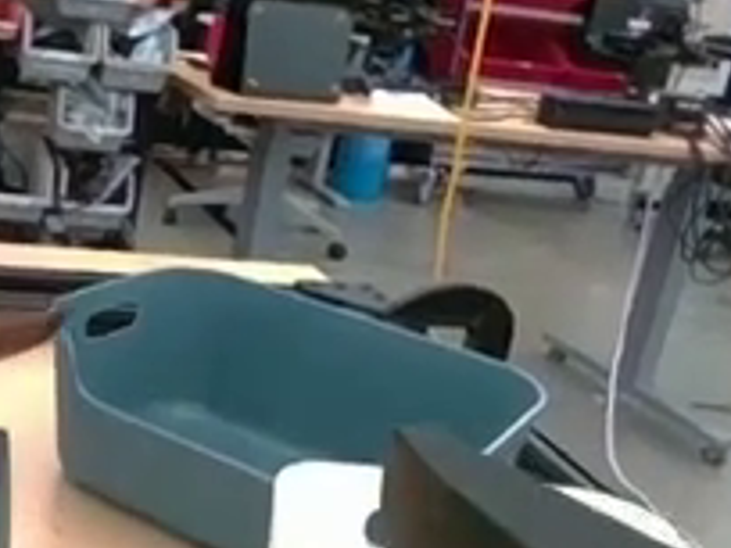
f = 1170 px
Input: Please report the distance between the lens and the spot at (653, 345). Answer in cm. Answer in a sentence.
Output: It's about 327 cm away.
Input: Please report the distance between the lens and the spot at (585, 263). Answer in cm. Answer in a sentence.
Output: It's about 472 cm away.
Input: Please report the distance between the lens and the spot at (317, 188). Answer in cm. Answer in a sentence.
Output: It's about 465 cm away.
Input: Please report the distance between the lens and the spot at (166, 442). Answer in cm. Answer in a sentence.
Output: It's about 48 cm away.
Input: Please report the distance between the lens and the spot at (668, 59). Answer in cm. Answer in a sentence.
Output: It's about 381 cm away.
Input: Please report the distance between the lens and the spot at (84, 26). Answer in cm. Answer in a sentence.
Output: It's about 225 cm away.
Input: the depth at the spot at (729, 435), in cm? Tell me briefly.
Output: About 335 cm.
